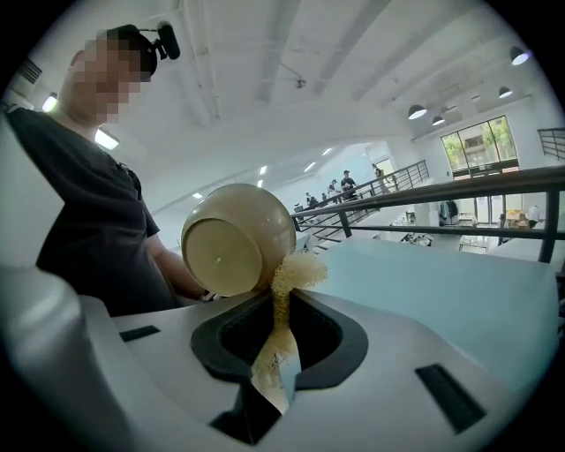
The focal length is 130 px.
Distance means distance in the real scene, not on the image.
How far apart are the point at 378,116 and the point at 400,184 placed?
2.557 meters

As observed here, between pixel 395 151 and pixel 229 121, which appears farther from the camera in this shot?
pixel 395 151

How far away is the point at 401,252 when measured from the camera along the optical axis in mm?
541

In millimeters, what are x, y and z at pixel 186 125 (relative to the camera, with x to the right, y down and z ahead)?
(-1981, -2108, 2071)

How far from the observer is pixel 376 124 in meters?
3.285

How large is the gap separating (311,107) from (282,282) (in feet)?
13.625

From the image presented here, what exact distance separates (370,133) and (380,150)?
1406 millimetres

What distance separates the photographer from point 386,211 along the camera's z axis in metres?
3.575

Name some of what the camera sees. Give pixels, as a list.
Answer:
- bowl [234, 243]

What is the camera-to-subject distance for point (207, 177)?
240.5cm

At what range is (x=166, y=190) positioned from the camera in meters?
2.196

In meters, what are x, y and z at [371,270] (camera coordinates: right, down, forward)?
(0.438, 0.219, 0.548)

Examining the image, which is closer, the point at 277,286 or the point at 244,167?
the point at 277,286

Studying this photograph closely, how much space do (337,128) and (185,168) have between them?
12.727 ft

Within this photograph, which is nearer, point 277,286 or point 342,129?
point 277,286

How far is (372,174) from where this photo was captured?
447.3 cm

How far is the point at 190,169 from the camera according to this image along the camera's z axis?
2.285 meters

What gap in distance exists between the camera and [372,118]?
10.530 ft
